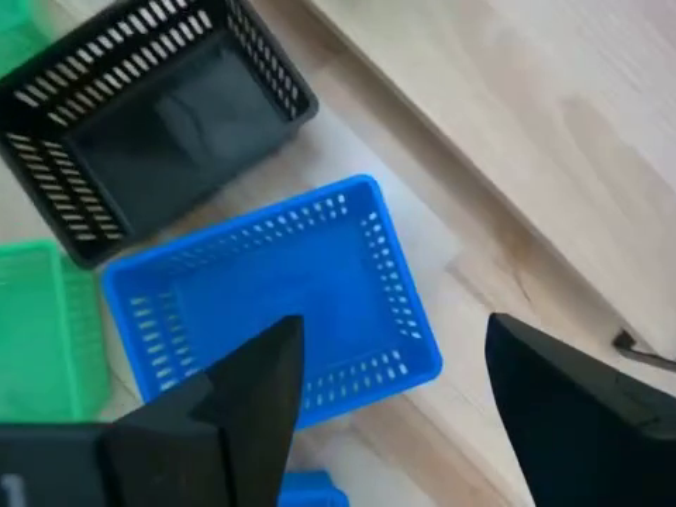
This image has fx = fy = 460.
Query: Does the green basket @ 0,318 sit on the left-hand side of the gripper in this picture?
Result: yes
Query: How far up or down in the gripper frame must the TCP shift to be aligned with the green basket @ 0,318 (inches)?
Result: For the arm to point straight at the green basket @ 0,318, its up/down shift in the gripper's frame is 3.4 in down.
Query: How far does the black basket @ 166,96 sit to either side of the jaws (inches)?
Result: To be in line with the black basket @ 166,96, the fingertips should slide 5.3 in left.
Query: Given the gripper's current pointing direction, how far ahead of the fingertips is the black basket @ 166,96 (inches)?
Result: The axial distance from the jaws to the black basket @ 166,96 is 8.6 in.
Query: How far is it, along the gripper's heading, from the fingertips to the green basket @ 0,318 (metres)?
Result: The forward distance from the fingertips along the approach axis to the green basket @ 0,318 is 0.165 m.
